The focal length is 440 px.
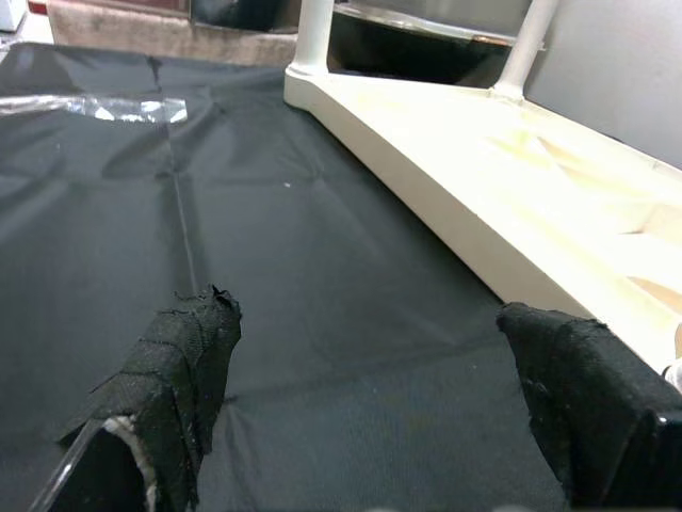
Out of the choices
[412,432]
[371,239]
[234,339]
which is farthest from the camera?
[371,239]

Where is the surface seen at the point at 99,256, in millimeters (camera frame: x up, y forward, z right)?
(0, 216, -123)

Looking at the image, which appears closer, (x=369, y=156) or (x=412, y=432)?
(x=412, y=432)

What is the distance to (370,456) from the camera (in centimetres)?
15.5

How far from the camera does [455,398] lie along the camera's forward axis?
0.185 m

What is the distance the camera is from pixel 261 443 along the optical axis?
0.493ft

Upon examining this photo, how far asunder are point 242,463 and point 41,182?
22.4 cm

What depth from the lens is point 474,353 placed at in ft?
0.696

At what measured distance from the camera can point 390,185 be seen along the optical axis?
1.142 feet

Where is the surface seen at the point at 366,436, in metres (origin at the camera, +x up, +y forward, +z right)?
(-0.066, 0.161, 0.007)

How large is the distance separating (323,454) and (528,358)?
0.290ft

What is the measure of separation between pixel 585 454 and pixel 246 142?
0.365m

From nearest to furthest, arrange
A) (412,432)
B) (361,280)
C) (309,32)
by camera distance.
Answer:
(412,432) < (361,280) < (309,32)

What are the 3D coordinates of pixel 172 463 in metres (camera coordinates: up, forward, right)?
(-0.033, 0.069, -0.028)

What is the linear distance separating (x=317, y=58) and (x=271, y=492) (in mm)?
432

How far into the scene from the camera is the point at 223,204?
286mm

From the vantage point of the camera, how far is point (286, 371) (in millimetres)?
179

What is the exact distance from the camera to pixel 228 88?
520mm

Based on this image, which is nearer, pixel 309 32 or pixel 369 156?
pixel 369 156

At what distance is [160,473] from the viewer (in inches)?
2.60

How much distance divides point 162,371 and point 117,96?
0.441 m

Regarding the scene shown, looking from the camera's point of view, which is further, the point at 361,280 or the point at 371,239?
the point at 371,239

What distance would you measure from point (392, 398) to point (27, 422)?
0.419ft
